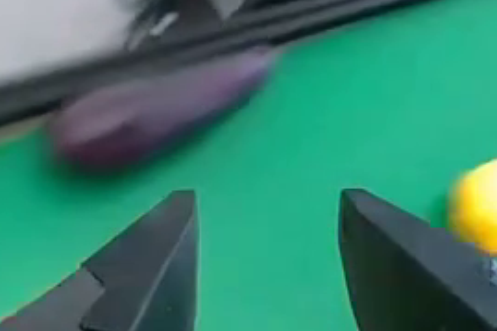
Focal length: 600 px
Q1. Tell me the distance from the viewpoint to the eggplant at column 141, row 115.
A1. It's roughly 301 millimetres from the lens.

Q2. Find the true width of the eggplant at column 141, row 115.
A2. Probably around 37 millimetres.

